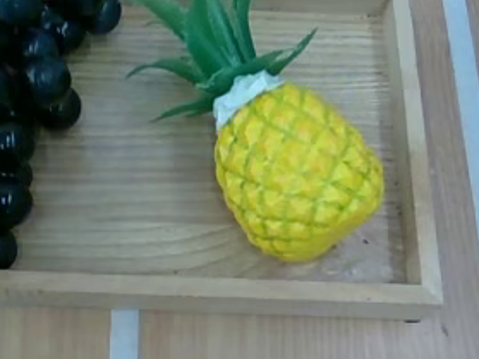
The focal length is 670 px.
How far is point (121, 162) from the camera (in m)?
0.303
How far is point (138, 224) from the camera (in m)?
0.294
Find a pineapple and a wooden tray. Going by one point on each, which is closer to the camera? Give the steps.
Pineapple: pixel (296, 169), depth: about 24.2 cm
Wooden tray: pixel (129, 227), depth: about 29.4 cm
Compare the depths: 24.2 < 29.4
Answer: pineapple
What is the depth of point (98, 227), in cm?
29.4
